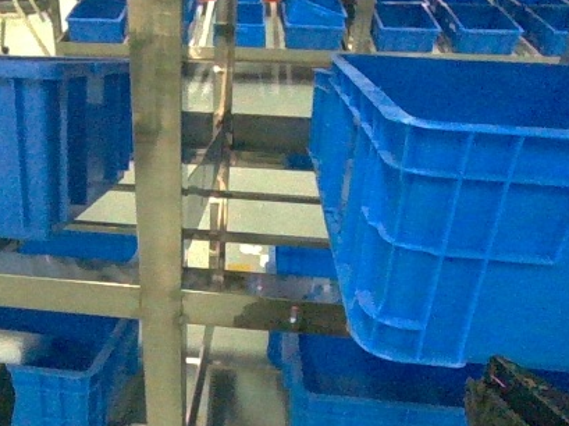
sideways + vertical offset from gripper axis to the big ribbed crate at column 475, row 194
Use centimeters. Right: 15.0 centimeters, down: 6.8 centimeters
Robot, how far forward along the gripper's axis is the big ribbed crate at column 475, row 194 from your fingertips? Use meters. 0.220 meters
